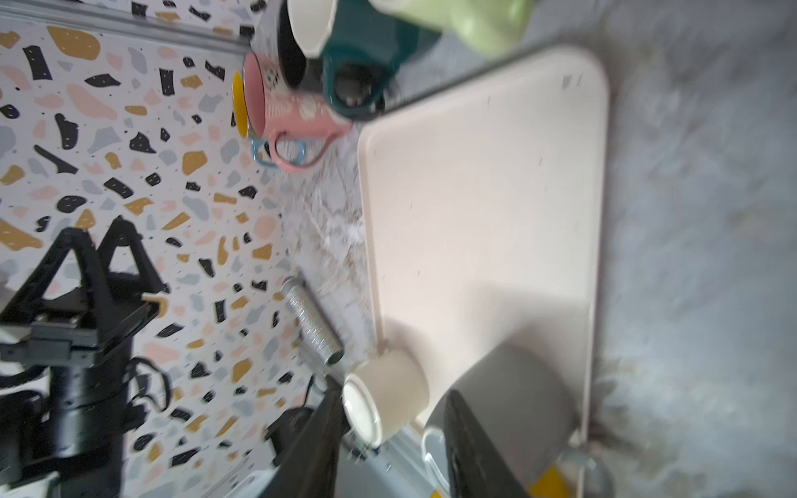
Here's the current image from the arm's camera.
Along the gripper's pointing direction, would the light green mug at (x=488, y=23) lie beyond a 6 centimetres advance? Write 1 for yes and 0 for no.
Answer: 1
Move the end effector until it points at the light green mug at (x=488, y=23) — how far in each direction, sideways and vertical, in cm? Answer in a sentence.
Answer: The lateral and vertical move bringing the gripper in line with the light green mug at (x=488, y=23) is 5.0 centimetres to the right and 11.8 centimetres up.
gripper cam: up or down to line up with the pink mug at (x=289, y=115)? Answer in a sentence.
Answer: Going by the hand-eye camera, the hand must shift toward the pink mug at (x=289, y=115) up.
How far ahead, along the approach direction, is the pink mug at (x=289, y=115) from the gripper fingers, in cm? Answer in a sentence.
Answer: Ignoring sideways offset, the pink mug at (x=289, y=115) is ahead of the fingertips along the tool axis by 29.0 centimetres.
Operator check: the pink mug at (x=289, y=115) left or right of TCP? Answer in a sentence.
Answer: From the hand's current position, the pink mug at (x=289, y=115) is to the left.
